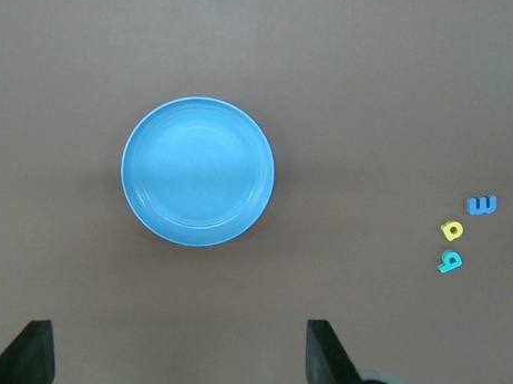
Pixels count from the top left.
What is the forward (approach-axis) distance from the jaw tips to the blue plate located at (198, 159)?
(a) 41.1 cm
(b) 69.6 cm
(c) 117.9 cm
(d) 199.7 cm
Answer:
(a) 41.1 cm
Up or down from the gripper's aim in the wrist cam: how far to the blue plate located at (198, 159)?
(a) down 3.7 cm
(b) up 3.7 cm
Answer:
(b) up 3.7 cm
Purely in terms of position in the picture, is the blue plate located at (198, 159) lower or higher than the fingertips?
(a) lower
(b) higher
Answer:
(b) higher
